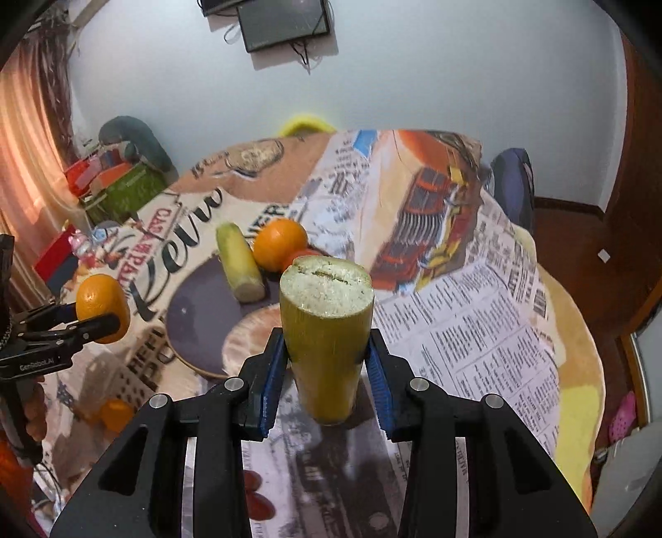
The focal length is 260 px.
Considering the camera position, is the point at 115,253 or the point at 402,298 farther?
the point at 115,253

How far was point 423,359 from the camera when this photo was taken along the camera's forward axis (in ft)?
0.62

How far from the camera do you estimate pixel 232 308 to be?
0.848ft

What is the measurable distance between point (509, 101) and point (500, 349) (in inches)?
53.78

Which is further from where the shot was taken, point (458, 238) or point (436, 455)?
point (458, 238)

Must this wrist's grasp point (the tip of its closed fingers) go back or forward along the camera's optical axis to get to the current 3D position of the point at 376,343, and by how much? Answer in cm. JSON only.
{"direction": "back", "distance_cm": 2.6}

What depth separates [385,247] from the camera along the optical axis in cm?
28.9

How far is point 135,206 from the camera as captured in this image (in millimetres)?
1178

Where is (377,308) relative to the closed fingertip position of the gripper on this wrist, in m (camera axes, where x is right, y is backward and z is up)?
(0.049, -0.103, 0.005)

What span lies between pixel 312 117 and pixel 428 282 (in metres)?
1.17

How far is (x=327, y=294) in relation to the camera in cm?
9.4

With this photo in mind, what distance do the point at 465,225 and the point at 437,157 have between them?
17.4 centimetres

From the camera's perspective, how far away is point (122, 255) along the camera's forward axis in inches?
13.58

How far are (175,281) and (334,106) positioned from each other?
112.5cm

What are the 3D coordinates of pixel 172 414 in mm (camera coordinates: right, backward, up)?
(-48, -62, -45)

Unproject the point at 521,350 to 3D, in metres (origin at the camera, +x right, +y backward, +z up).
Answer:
(0.174, -0.169, -0.067)

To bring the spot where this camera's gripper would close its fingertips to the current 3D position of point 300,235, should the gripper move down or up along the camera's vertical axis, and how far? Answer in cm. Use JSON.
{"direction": "up", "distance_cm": 7.6}

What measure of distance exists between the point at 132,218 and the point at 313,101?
1.02 m

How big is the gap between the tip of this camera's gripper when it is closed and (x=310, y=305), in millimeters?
47

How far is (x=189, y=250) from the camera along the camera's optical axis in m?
0.35

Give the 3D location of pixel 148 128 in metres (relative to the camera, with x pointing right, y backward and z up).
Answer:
(-1.054, -1.086, 0.875)

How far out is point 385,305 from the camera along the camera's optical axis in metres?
0.23

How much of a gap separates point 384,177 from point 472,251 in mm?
185

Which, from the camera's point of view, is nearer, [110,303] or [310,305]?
[310,305]

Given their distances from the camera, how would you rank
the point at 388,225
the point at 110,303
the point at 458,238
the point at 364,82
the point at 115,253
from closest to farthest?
the point at 110,303 < the point at 458,238 < the point at 388,225 < the point at 115,253 < the point at 364,82

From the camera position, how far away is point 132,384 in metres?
0.20

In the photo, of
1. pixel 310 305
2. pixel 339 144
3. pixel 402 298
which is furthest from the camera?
pixel 339 144
